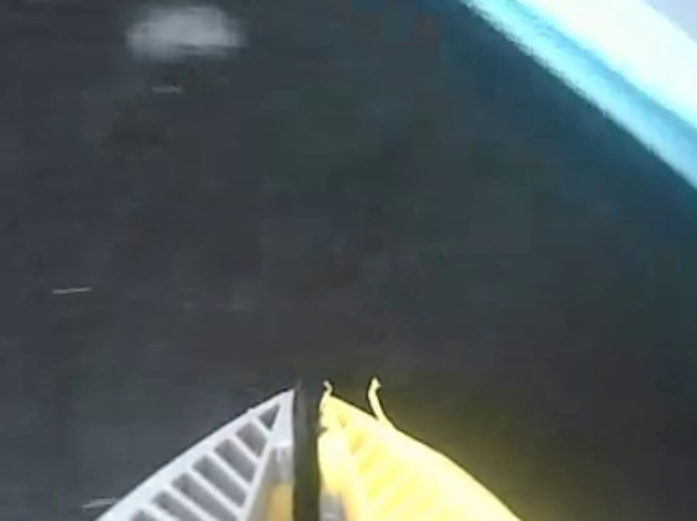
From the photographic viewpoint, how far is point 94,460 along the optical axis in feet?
0.468

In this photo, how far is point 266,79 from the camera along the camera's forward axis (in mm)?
156

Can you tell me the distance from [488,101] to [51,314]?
3.39 inches

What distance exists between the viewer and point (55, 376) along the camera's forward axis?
14.5 cm

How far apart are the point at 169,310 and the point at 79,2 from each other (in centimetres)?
5.7

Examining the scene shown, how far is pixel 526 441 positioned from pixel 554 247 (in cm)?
3.6

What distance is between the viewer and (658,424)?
15.0cm

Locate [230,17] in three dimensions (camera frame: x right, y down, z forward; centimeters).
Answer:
(-2.1, -4.4, 15.7)

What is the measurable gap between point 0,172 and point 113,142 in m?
0.019

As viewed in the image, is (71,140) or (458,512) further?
(71,140)

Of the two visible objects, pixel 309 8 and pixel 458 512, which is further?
pixel 309 8

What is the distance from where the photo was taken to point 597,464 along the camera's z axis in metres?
0.148

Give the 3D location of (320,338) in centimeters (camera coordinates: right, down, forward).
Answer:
(-0.5, 1.4, 14.9)

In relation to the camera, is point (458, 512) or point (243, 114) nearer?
point (458, 512)

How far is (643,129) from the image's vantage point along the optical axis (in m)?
0.153

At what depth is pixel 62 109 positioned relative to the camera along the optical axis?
15.2 centimetres

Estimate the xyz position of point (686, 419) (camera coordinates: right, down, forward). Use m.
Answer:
(0.061, 0.029, 0.151)

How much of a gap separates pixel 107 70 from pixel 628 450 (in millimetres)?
115

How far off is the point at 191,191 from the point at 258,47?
0.029m

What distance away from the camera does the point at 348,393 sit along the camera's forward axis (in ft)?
0.484

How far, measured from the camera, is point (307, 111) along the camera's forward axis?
0.155 meters
